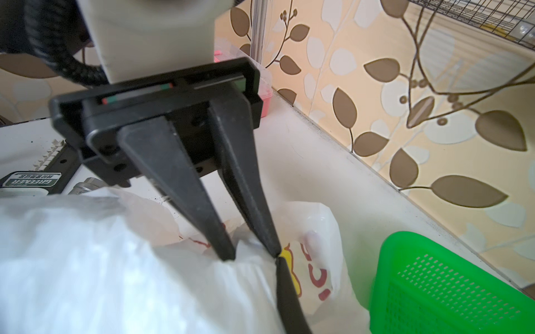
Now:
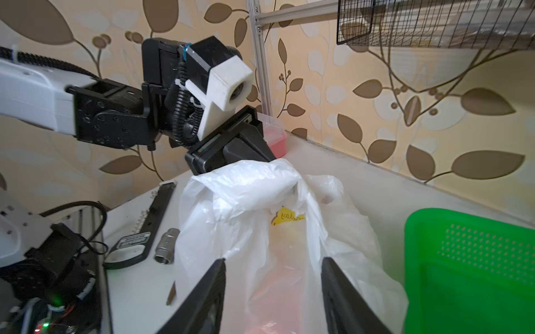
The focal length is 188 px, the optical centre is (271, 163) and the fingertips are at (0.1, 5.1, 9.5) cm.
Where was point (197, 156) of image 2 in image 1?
[91, 111]
